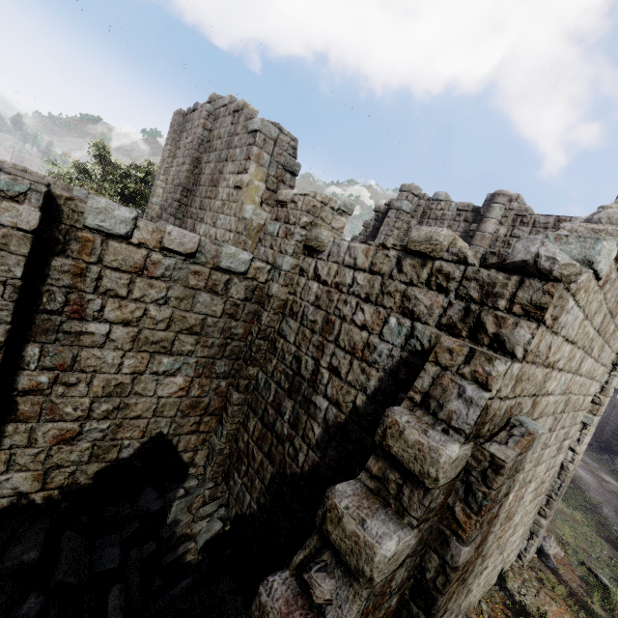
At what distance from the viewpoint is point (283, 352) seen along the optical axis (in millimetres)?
6727

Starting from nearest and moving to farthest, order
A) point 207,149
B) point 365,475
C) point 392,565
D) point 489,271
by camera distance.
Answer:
1. point 392,565
2. point 365,475
3. point 489,271
4. point 207,149

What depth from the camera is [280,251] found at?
274 inches

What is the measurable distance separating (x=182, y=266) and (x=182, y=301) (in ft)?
2.25

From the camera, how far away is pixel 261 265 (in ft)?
22.3

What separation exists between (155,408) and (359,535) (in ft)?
16.5

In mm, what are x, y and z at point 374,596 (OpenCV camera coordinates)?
(624, 2751, 2959)

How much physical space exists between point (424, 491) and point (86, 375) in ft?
18.4

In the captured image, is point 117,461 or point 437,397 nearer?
point 437,397

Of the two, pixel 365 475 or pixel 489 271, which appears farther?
pixel 489 271

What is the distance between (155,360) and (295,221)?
4.05 m

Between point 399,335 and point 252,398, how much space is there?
4068 millimetres

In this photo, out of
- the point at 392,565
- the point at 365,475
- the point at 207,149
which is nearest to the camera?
the point at 392,565

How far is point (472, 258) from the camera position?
412 cm

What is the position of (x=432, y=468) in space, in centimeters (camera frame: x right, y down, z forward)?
(120, 156, 301)

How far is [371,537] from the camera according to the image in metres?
2.82

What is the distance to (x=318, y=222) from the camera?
692 cm

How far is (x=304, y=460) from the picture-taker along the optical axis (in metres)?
5.65

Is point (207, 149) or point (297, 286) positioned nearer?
point (297, 286)

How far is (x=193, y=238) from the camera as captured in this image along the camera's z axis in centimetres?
571

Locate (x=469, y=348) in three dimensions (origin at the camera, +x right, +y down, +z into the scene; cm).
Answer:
(181, 44, 347)

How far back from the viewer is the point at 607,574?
1111 cm

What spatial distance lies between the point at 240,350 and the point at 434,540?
5.04 meters
